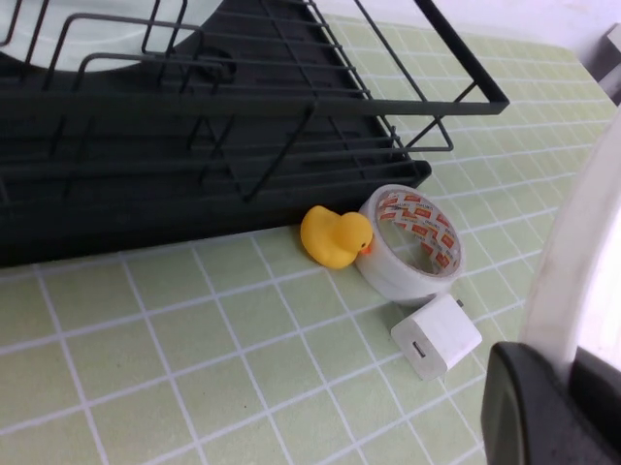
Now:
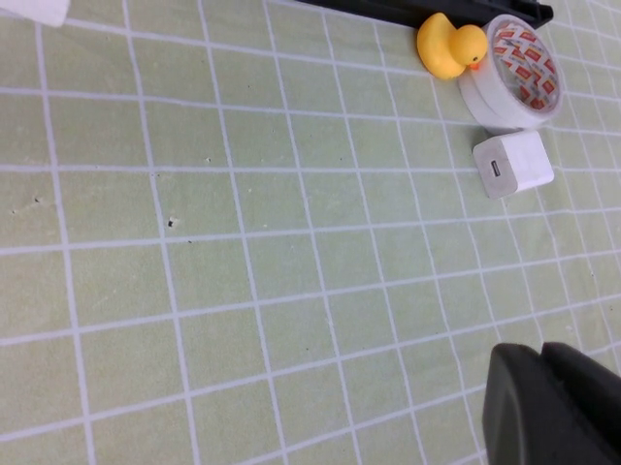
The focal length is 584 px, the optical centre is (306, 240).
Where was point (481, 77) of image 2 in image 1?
[376, 258]
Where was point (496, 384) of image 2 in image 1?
on the gripper
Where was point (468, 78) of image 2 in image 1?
[363, 260]
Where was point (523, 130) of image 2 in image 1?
[435, 296]
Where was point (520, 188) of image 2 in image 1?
[450, 366]
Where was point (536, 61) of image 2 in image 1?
[428, 218]
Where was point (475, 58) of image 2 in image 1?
[364, 244]
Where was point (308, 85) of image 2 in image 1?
[190, 334]
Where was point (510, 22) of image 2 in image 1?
[390, 192]
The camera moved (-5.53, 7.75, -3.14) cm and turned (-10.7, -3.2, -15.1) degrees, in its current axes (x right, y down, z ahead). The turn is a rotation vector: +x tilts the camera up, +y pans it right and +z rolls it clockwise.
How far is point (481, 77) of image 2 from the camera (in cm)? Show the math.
Same point in image 1: (376, 258)
Lens distortion: small
Without the rotation = (376, 258) rotated by (10.7, 3.2, 15.1) degrees = (417, 172)
Shift in y = 172 - 77 = 95 px
Pixels from centre = 172 - 240 = -68 px
Depth = (focal length · move down - pixels from centre · move ahead) / shift = (584 · 7.75 - (-68) · (-3.14)) / 95 = (4526 - 213.52) / 95 = 4312.48 / 95 = 45.4 cm
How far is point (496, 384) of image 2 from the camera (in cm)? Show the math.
Same point in image 1: it moves with the camera, so can't triangulate
Depth by eye ≈ 10.8 cm
